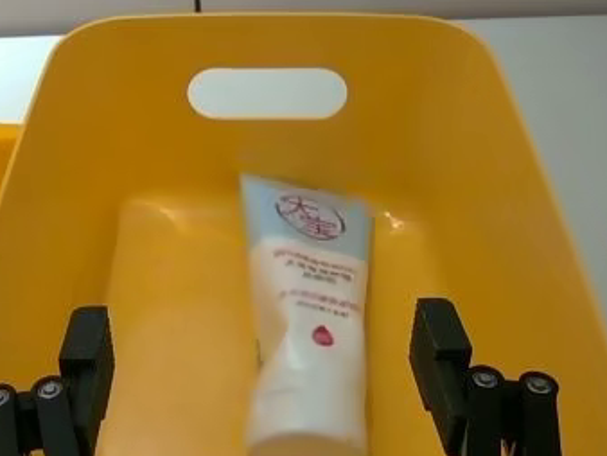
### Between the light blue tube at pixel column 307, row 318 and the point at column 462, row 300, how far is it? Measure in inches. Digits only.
3.3

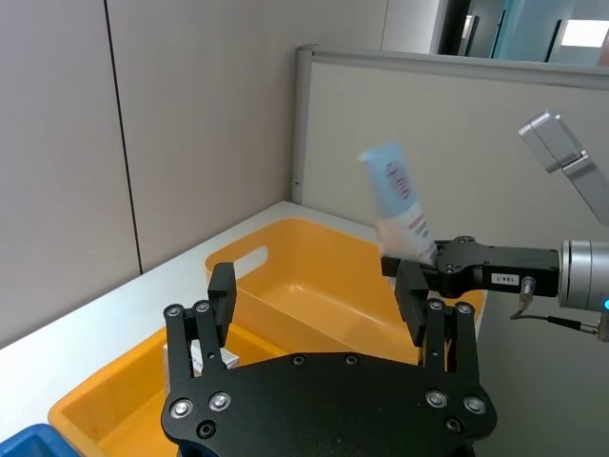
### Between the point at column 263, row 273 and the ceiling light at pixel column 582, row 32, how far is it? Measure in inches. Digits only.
97.4

